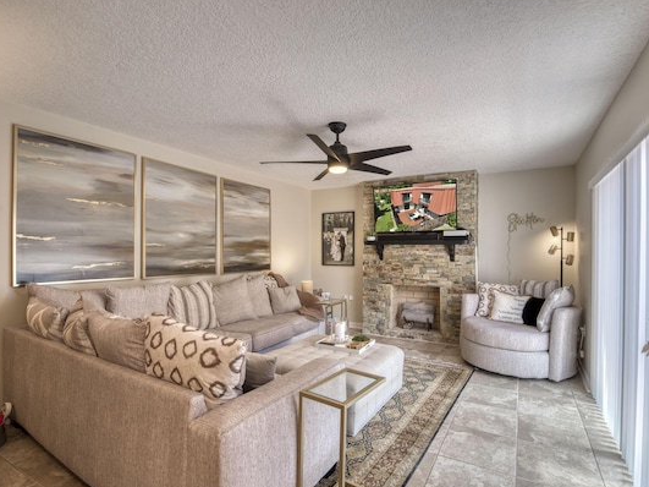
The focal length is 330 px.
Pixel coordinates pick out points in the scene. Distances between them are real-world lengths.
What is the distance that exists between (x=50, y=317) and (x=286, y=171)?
3400 millimetres

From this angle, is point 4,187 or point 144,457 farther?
point 4,187

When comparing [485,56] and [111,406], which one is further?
[485,56]

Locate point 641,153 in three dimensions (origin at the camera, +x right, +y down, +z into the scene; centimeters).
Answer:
(184, -52, 184)

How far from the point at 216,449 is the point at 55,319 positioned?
173 cm

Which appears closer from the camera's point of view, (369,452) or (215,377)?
(215,377)

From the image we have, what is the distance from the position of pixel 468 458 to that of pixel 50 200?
12.9 feet

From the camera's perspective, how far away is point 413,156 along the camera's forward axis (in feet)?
13.4

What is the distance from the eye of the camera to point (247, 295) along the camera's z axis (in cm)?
421

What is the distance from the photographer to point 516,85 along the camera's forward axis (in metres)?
2.30

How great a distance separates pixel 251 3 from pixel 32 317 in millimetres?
2565

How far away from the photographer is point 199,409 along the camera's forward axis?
136 centimetres

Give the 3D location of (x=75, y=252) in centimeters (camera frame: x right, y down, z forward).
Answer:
(-232, 9, 316)

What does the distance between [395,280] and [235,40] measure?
167 inches

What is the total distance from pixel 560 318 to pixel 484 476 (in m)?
2.17

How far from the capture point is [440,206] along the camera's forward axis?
5014 millimetres

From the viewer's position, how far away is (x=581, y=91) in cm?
234

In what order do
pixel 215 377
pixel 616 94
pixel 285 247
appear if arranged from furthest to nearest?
pixel 285 247 → pixel 616 94 → pixel 215 377

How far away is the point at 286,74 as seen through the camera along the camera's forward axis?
2.25 meters

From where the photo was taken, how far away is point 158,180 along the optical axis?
12.7ft

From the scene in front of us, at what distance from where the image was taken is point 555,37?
178 centimetres

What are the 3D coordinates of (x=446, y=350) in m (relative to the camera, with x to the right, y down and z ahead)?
(1.73, 1.51, 4.54)

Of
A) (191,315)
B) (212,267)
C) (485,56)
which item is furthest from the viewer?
(212,267)
